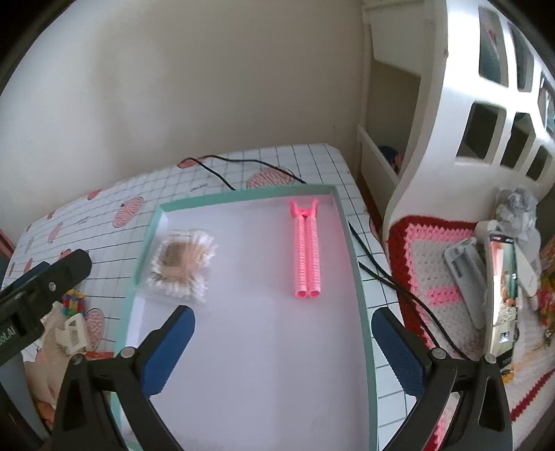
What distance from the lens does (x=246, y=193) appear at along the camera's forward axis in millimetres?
244

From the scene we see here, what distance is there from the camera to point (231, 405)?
0.457ft

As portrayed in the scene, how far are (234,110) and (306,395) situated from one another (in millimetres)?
463

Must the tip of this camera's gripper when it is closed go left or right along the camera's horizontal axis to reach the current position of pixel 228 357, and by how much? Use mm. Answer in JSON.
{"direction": "left", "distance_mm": 47}

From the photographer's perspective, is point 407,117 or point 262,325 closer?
point 262,325

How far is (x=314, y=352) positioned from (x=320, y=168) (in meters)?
0.256

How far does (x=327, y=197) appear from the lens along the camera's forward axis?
24.4 cm

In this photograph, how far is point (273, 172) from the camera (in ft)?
1.020

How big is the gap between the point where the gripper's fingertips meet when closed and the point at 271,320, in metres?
0.061

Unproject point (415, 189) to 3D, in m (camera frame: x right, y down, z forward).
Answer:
(0.127, -0.053, 0.168)

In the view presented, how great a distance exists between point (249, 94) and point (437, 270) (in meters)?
0.425

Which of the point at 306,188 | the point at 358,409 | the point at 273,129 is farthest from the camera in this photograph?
the point at 273,129

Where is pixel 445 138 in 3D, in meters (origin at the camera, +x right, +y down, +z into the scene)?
(0.132, -0.086, 0.118)

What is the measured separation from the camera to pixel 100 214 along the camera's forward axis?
1.025 feet

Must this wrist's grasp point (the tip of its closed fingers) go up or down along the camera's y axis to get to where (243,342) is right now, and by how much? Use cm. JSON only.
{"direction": "down", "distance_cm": 4.9}

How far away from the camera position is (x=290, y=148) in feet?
1.140

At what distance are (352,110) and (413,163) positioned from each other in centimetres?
29.8

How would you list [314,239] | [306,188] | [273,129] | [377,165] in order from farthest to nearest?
[273,129] > [377,165] > [306,188] > [314,239]

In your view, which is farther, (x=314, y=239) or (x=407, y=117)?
(x=407, y=117)

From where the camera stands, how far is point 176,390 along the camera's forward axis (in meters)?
0.146

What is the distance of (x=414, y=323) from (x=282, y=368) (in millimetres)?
135

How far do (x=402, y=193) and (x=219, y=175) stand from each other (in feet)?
0.859

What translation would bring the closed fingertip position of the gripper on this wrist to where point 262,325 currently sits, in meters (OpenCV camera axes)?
(-0.018, 0.034, 0.050)

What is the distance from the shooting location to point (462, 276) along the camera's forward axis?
0.613 feet

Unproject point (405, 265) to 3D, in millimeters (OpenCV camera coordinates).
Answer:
(138, 22, 209)

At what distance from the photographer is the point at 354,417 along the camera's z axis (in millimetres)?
124

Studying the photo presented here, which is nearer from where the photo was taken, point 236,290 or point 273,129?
point 236,290
